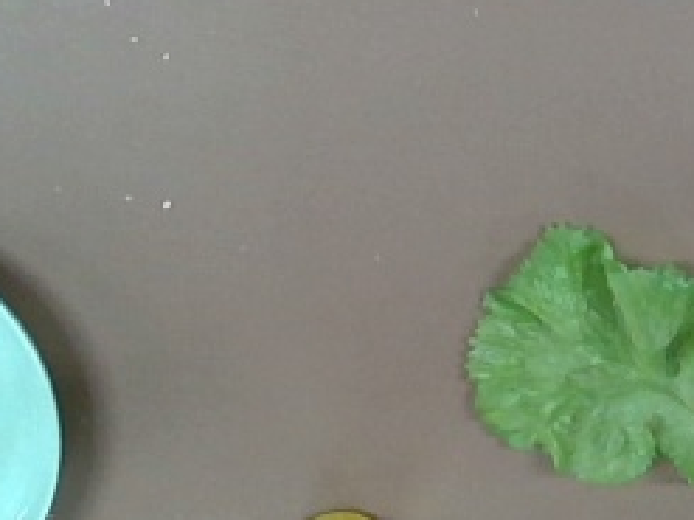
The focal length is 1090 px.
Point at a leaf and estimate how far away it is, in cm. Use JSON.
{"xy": [594, 369], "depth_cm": 51.4}
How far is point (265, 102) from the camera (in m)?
0.50
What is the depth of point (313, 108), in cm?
50.0
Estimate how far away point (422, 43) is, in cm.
49.6
